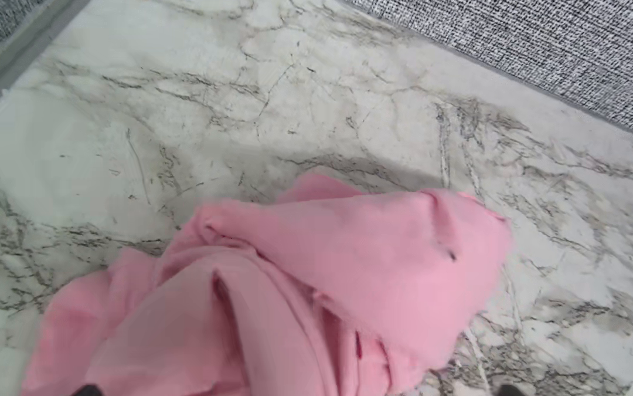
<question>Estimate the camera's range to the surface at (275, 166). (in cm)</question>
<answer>I'd say 30.9 centimeters.</answer>
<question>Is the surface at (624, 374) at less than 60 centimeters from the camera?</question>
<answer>yep</answer>
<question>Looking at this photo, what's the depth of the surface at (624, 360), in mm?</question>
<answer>The surface at (624, 360) sits about 329 millimeters away.</answer>
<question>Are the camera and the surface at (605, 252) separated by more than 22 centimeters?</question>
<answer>yep</answer>
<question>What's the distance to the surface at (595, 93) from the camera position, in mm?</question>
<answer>Somewhere near 486 millimeters.</answer>
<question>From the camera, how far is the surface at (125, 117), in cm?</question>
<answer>Roughly 28.7 centimeters.</answer>
